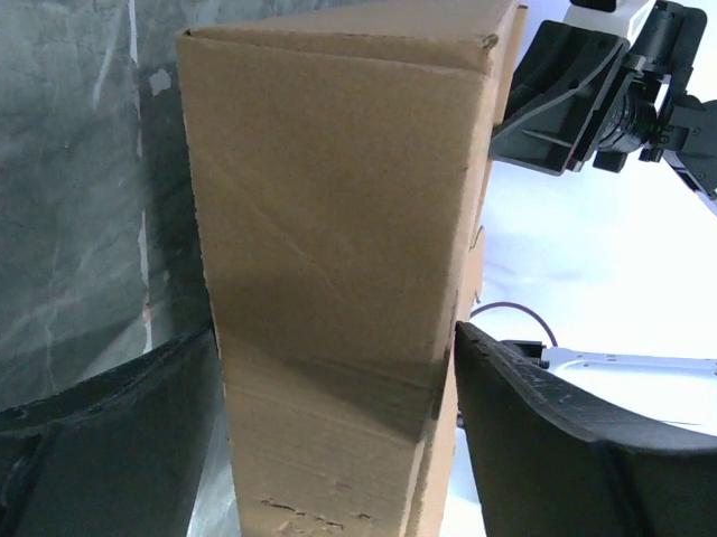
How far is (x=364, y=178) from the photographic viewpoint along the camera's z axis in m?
0.10

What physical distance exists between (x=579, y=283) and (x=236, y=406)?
70.4 centimetres

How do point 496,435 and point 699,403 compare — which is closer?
point 496,435

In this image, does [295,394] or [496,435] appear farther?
[295,394]

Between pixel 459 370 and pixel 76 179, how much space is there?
11.2 cm

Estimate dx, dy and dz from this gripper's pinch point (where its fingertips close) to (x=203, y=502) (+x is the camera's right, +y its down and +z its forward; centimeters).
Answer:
(-6.7, 9.1, 7.4)

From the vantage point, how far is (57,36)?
0.347 ft

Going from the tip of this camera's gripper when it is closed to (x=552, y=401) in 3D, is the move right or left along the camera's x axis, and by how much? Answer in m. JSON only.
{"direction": "right", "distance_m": 0.040}

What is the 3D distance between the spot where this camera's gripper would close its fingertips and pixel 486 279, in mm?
685

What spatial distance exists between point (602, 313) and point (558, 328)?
2.74 inches

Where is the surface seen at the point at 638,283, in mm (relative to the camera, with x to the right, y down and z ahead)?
(409, 22, 702)

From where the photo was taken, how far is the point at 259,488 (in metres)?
0.16

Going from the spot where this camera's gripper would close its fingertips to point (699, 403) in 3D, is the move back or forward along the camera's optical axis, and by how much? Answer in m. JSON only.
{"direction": "forward", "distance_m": 0.292}

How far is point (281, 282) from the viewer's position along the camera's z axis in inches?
4.50

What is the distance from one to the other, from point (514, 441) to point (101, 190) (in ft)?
0.38

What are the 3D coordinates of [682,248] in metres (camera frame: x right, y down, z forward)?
(0.449, -0.027, 0.663)

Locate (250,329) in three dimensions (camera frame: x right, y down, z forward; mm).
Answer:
(-28, 16, 125)

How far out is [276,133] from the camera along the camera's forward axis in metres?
0.10

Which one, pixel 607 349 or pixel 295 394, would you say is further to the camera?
pixel 607 349

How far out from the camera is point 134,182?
13.7 centimetres

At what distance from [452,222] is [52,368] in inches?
4.40

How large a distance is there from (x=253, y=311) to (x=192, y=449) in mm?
37

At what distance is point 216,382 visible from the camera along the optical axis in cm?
13.8

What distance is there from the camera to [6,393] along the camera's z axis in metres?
0.12

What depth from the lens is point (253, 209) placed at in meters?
0.11

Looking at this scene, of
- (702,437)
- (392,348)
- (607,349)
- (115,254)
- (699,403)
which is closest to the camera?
(702,437)

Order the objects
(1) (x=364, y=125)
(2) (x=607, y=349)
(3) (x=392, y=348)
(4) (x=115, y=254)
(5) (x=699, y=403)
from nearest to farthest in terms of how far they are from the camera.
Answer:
(1) (x=364, y=125) < (3) (x=392, y=348) < (4) (x=115, y=254) < (5) (x=699, y=403) < (2) (x=607, y=349)
